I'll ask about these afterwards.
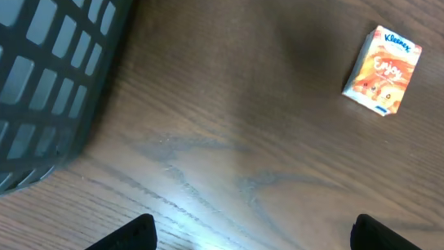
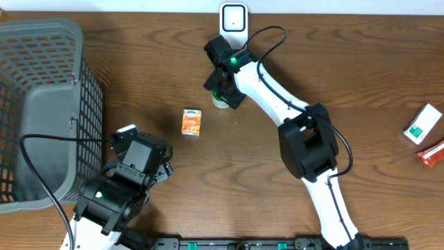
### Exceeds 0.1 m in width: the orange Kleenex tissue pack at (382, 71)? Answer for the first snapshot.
no

